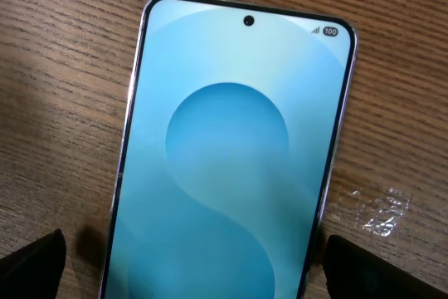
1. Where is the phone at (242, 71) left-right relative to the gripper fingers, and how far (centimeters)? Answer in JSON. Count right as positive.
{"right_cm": 1.6}
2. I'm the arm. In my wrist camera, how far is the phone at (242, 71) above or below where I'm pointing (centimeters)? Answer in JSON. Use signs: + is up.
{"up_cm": 5.7}
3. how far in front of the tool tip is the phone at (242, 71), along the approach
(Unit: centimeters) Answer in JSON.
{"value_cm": 2.2}
